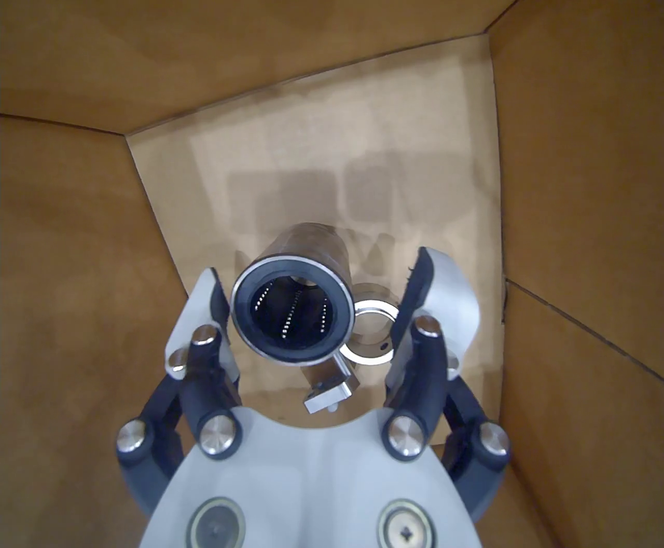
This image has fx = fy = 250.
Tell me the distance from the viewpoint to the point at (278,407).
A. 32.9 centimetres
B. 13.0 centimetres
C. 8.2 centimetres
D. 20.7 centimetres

D. 20.7 centimetres

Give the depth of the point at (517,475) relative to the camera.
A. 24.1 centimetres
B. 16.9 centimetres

B. 16.9 centimetres

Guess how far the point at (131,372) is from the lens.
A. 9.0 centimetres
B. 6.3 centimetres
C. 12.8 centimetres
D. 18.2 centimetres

C. 12.8 centimetres

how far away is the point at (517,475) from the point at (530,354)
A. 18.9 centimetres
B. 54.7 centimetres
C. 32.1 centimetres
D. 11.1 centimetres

D. 11.1 centimetres

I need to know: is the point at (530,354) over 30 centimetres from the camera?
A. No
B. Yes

A. No

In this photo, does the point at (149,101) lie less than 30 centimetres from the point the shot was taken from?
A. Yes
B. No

A. Yes

